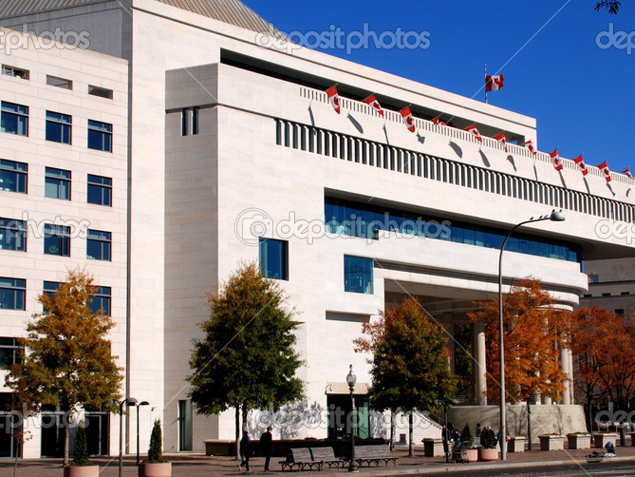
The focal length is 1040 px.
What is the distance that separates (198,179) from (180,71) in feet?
21.1

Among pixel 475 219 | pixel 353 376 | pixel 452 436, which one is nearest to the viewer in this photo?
pixel 353 376

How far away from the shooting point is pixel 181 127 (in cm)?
5937

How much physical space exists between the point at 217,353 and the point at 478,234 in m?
34.6

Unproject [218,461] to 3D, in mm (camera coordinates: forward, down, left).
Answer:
(49582, 10534, 4668)

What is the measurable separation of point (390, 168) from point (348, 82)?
28.5ft

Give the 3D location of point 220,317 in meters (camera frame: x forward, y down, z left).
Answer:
(48.48, 3.67, 4.48)

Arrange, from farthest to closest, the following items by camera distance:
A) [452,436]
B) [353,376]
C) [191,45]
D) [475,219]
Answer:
[475,219] > [191,45] > [452,436] > [353,376]

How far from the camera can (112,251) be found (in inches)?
2226

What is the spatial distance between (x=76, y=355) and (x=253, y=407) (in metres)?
8.84

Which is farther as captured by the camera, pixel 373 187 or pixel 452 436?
pixel 373 187

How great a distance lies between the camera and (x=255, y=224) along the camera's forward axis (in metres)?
59.4

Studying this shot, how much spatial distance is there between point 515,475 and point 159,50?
3417 centimetres

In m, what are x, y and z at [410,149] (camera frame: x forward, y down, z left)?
(69.81, -5.96, -6.25)

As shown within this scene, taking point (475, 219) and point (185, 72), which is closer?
point (185, 72)

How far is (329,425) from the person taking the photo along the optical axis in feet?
210

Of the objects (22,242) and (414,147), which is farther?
(414,147)

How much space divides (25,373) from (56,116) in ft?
58.8

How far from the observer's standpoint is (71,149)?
181 feet

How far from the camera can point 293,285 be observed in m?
60.8

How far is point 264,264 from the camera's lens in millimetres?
59548

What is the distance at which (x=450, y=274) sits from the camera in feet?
241

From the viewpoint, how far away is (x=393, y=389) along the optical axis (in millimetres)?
57657
